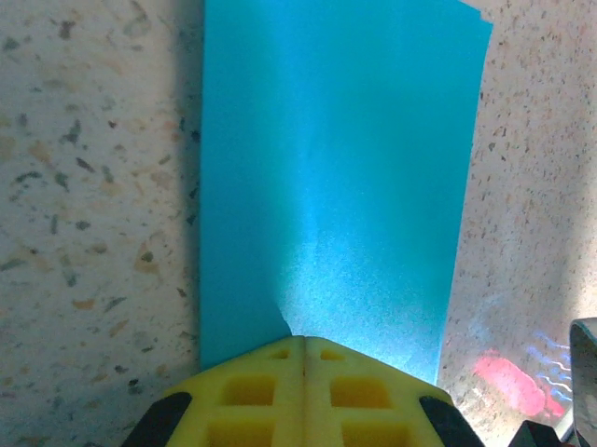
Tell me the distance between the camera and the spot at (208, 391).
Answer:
0.065 m
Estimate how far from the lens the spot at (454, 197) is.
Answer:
0.123 m
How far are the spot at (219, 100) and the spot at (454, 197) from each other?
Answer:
0.089 m
